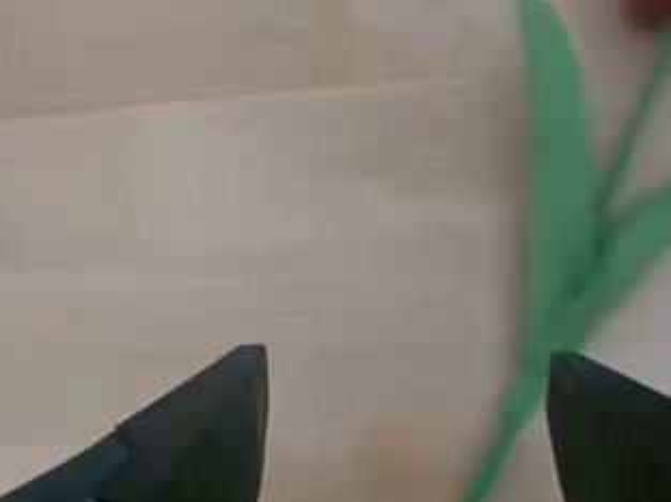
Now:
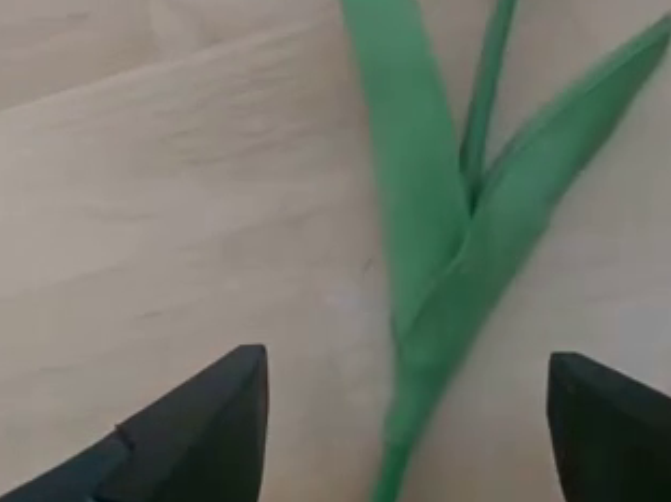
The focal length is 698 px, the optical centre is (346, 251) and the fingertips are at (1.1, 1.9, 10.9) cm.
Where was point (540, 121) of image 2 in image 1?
[657, 198]
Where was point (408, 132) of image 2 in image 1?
[555, 188]
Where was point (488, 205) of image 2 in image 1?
[609, 255]
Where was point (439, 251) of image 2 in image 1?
[563, 281]
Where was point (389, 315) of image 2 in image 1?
[519, 324]
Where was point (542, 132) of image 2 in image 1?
[655, 207]
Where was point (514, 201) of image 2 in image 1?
[625, 256]
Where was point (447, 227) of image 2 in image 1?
[573, 264]
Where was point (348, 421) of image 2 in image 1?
[475, 394]
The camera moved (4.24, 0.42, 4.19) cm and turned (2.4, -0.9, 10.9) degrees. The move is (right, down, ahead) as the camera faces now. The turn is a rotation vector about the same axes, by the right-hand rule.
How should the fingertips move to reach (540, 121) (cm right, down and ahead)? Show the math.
Match in image 1: (657, 198)
Lens distortion: small
Corrected for the turn = (657, 198) rotated by (-2.4, 0.9, -10.9) degrees = (656, 168)
Parallax in x = 656 - 540 = 116 px
Pixels from centre = 656 - 346 = 310 px
Depth = (focal length · move right - pixels from centre · move ahead) / parallax = (698 · 4.24 - 310 · 4.19) / 116 = (2959.52 - 1298.9) / 116 = 1660.62 / 116 = 14.3 cm
Right of the camera = (x - centre x) · depth / focal length = (540 - 346) · 14.3 / 698 = 4.0 cm
Down from the camera = (y - centre y) · depth / focal length = (121 - 251) · 14.3 / 698 = -2.7 cm
From the fingertips = (right, down, depth) - fingertips = (4.0, -2.7, 14.3) - (1.1, 1.9, 10.9) = (2.9, -4.6, 3.4) cm
Between the fingers? no
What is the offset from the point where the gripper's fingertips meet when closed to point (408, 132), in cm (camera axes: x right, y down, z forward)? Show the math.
Match in image 1: (555, 188)
Lens distortion: small
Corrected for the turn = (555, 188) rotated by (-2.4, 0.9, -10.9) degrees = (553, 178)
Parallax in x = 553 - 408 = 145 px
Pixels from centre = 553 - 346 = 207 px
Depth = (focal length · move right - pixels from centre · move ahead) / parallax = (698 · 4.24 - 207 · 4.19) / 145 = (2959.52 - 867.33) / 145 = 2092.19 / 145 = 14.4 cm
Right of the camera = (x - centre x) · depth / focal length = (408 - 346) · 14.4 / 698 = 1.3 cm
Down from the camera = (y - centre y) · depth / focal length = (132 - 251) · 14.4 / 698 = -2.5 cm
From the fingertips = (right, down, depth) - fingertips = (1.3, -2.5, 14.4) - (1.1, 1.9, 10.9) = (0.2, -4.4, 3.5) cm
Between the fingers? no
